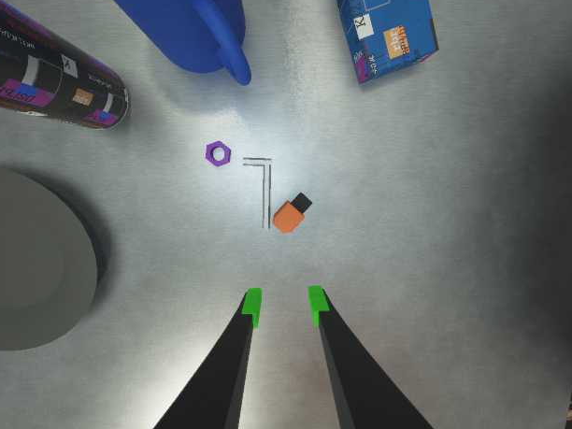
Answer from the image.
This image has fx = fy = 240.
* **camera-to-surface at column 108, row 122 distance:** 19.7 cm
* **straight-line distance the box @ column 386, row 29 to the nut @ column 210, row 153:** 17.2 cm
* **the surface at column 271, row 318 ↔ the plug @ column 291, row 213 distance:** 11.6 cm
